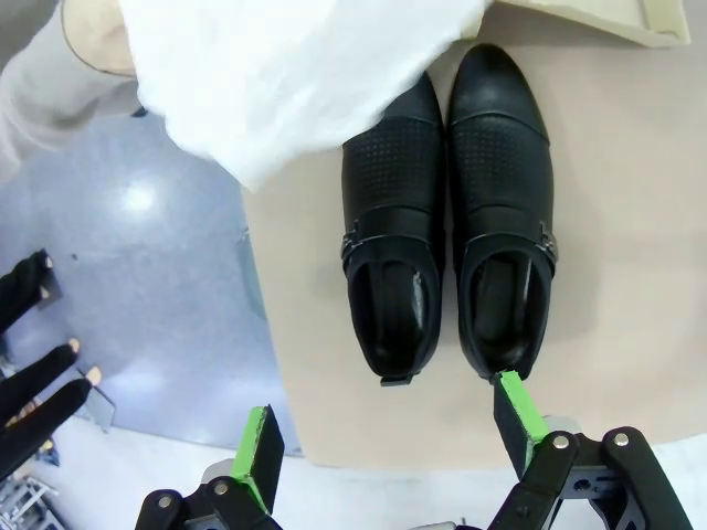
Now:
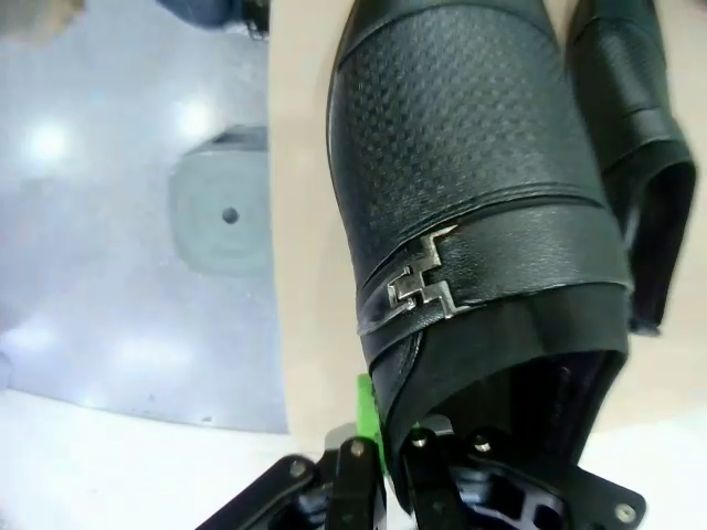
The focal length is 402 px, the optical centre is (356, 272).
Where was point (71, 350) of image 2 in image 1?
[169, 392]
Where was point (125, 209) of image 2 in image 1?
[209, 270]
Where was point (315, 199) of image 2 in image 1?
[285, 295]
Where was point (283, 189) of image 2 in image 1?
[265, 290]
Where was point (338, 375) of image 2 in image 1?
[324, 411]
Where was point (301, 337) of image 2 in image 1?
[294, 384]
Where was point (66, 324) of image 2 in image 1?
[164, 369]
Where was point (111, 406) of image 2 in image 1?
[206, 441]
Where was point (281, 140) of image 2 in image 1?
[257, 259]
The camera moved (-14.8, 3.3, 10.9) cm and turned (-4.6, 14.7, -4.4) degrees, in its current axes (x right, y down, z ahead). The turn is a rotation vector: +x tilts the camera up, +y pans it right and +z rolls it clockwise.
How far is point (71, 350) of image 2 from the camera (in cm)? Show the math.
In image 1: (169, 392)
Lens distortion: too large to triangulate
Estimated depth ≈ 138.9 cm
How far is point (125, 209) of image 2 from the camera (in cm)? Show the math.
In image 1: (209, 270)
Lens distortion: too large to triangulate
Estimated depth ≈ 116.9 cm
